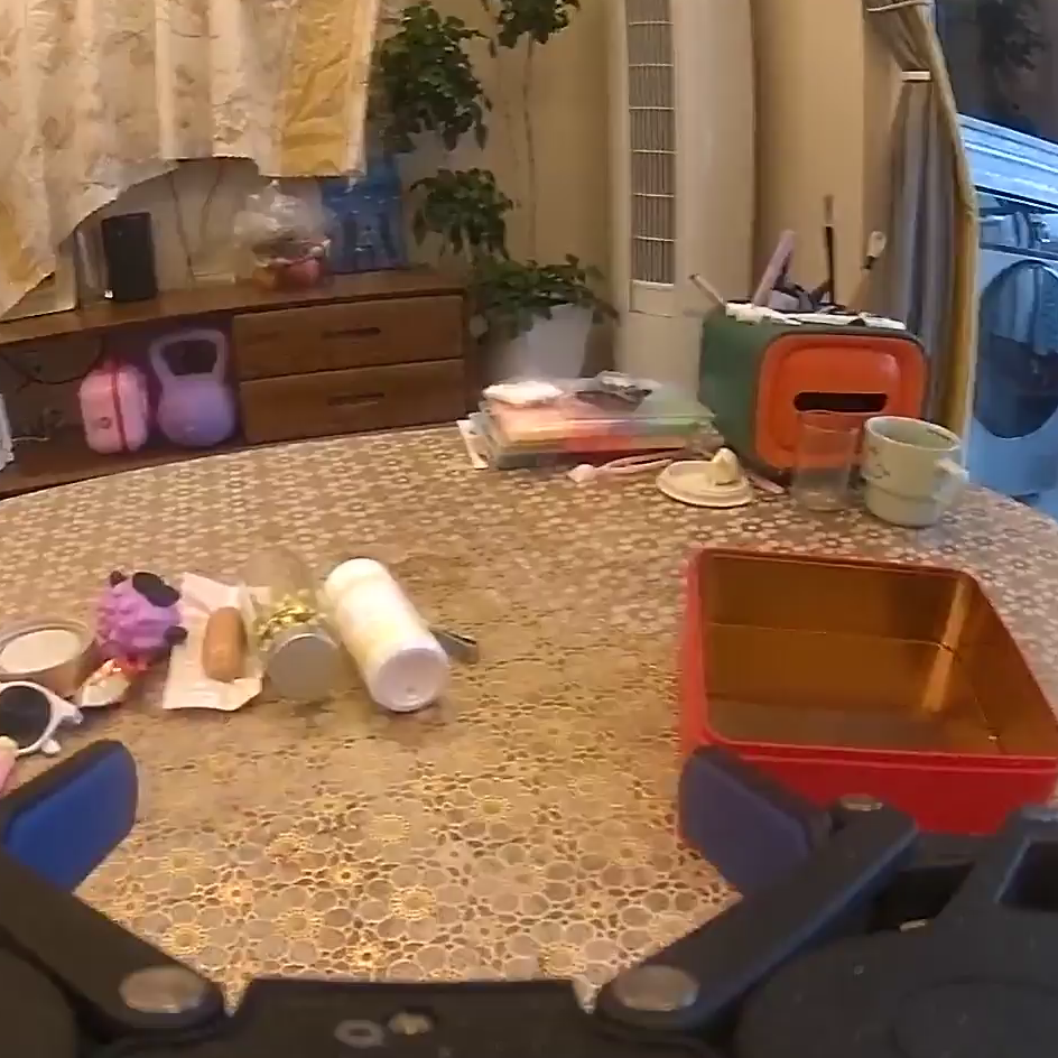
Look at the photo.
If the camera image were flipped horizontally, on which side of the mug seen at x=913, y=474 would the white bottle seen at x=404, y=667 appear, left or right?
Answer:
right
If a text caption were centered exactly between the mug seen at x=913, y=474 and the white bottle seen at x=404, y=667, on which side of the caption would the mug seen at x=913, y=474 be: right or left?
Answer:
right
